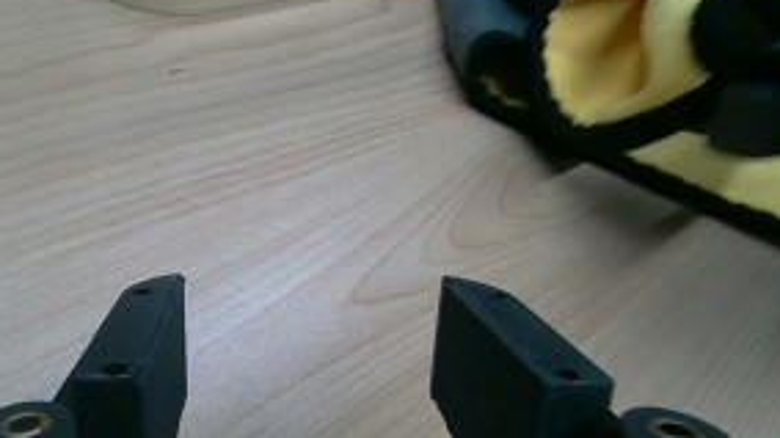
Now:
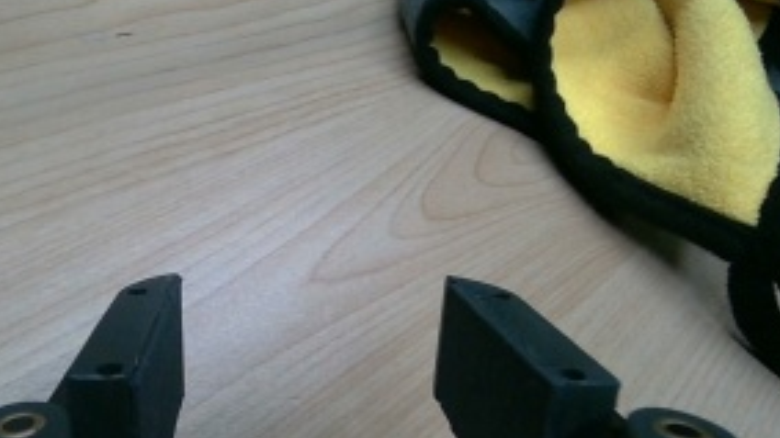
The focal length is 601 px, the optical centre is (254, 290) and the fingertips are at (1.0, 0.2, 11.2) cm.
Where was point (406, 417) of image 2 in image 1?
[440, 428]
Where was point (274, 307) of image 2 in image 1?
[318, 325]
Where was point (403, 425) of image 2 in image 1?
[438, 435]
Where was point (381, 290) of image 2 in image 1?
[416, 312]
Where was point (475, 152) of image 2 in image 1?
[499, 186]
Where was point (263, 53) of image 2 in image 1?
[302, 90]
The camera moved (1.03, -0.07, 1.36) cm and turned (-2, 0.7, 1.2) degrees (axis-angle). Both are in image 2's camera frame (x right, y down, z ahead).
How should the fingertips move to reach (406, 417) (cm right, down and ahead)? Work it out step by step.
Match in image 1: (440, 428)
Lens distortion: small
With the camera's turn undone = (440, 428) rotated by (2, -0.7, -1.2) degrees = (433, 402)
Disparity in x = 433 - 406 = 27 px
Pixels from centre = 433 - 254 = 179 px
Depth = (focal length × move right - pixels from centre × move ahead) / disparity = (601 × 1.03 - 179 × 1.36) / 27 = (619.03 - 243.44) / 27 = 375.59 / 27 = 13.9 cm
Right of the camera = (x - centre x) × depth / focal length = (406 - 254) × 13.9 / 601 = 3.5 cm
Down from the camera = (y - centre y) × depth / focal length = (417 - 290) × 13.9 / 601 = 2.9 cm
From the fingertips = (right, down, depth) - fingertips = (3.5, 2.9, 13.9) - (1.0, 0.2, 11.2) = (2.5, 2.7, 2.7) cm
Between the fingers? no
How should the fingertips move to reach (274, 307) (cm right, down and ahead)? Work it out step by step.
Match in image 1: (318, 325)
Lens distortion: small
With the camera's turn undone = (318, 325) rotated by (2, -0.7, -1.2) degrees = (311, 303)
Disparity in x = 311 - 274 = 37 px
Pixels from centre = 311 - 254 = 57 px
Depth = (focal length × move right - pixels from centre × move ahead) / disparity = (601 × 1.03 - 57 × 1.36) / 37 = (619.03 - 77.52) / 37 = 541.51 / 37 = 14.6 cm
Right of the camera = (x - centre x) × depth / focal length = (274 - 254) × 14.6 / 601 = 0.5 cm
Down from the camera = (y - centre y) × depth / focal length = (307 - 290) × 14.6 / 601 = 0.4 cm
From the fingertips = (right, down, depth) - fingertips = (0.5, 0.4, 14.6) - (1.0, 0.2, 11.2) = (-0.5, 0.2, 3.4) cm
Between the fingers? no
